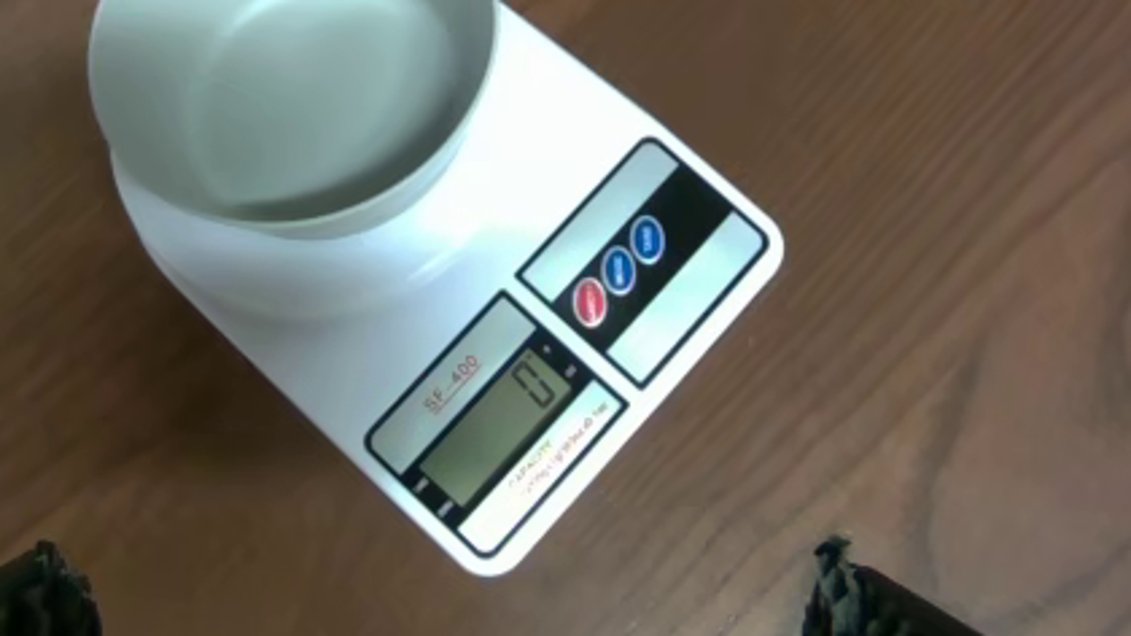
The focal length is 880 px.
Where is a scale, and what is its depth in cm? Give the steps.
Location: (480, 332)
Endpoints: (285, 395), (586, 68)
Size in pixels = sqrt((586 - 285)^2 + (395 - 68)^2) = 444 px
True size: about 15.1 cm
Depth = focal length * true size / size in pixels = 880 * 15.1 / 444 = 29.9 cm
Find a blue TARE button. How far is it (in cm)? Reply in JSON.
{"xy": [647, 230], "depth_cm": 29.1}
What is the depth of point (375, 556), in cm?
29.0
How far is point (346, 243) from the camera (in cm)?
28.2
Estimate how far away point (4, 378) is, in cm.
31.8
